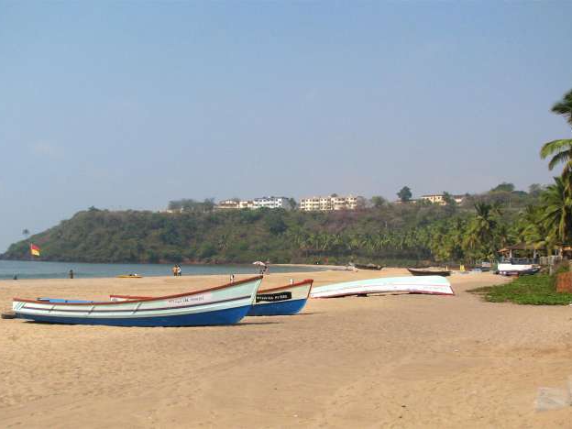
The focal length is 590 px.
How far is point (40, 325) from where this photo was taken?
679 inches

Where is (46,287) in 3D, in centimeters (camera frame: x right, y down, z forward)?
(-1668, 507, 4066)

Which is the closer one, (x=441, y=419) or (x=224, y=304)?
(x=441, y=419)

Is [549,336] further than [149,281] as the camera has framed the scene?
No

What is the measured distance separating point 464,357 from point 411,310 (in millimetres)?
10788

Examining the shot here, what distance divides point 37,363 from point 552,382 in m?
8.97

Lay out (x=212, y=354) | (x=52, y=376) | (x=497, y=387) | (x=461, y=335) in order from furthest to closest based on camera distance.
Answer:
(x=461, y=335), (x=212, y=354), (x=52, y=376), (x=497, y=387)

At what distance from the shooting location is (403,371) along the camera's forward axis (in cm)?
1023

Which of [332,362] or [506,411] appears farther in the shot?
[332,362]

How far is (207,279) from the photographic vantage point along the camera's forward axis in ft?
180

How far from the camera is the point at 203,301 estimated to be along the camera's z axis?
1654 centimetres

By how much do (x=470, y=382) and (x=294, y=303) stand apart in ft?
40.3

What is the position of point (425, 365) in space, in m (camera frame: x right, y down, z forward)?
(2.55, 2.75, 10.78)

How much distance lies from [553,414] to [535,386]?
2.12 m

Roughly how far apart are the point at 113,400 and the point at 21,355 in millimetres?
4772

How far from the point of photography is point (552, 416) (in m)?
6.21

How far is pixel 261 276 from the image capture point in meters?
16.4

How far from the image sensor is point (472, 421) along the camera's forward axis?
6894 millimetres

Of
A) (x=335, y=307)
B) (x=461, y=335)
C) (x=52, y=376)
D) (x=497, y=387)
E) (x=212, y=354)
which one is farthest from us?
(x=335, y=307)

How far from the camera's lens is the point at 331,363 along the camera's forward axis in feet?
36.6

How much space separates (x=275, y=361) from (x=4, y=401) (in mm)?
4891

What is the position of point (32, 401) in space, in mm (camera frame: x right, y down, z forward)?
(-3615, 2674, 8329)

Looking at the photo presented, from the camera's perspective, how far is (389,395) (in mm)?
8472
